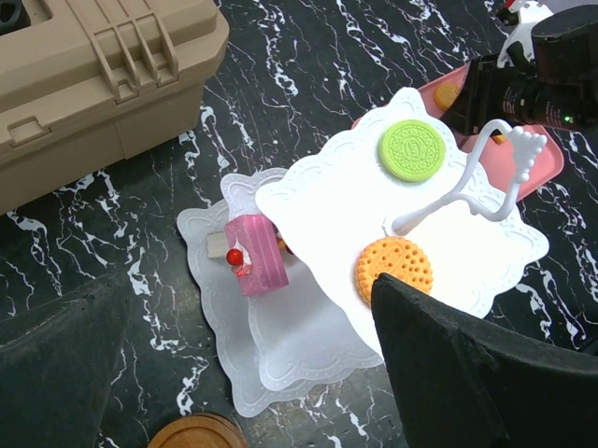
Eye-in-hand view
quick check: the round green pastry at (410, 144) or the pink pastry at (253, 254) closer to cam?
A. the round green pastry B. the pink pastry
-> A
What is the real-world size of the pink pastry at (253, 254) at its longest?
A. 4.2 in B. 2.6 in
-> B
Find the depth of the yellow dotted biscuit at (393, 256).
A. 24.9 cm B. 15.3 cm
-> A
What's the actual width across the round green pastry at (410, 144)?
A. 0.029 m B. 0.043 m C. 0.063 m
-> B
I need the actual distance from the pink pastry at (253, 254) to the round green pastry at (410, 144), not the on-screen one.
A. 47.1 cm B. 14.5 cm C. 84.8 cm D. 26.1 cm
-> B
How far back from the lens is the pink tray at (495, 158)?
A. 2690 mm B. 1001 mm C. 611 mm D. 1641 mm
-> C
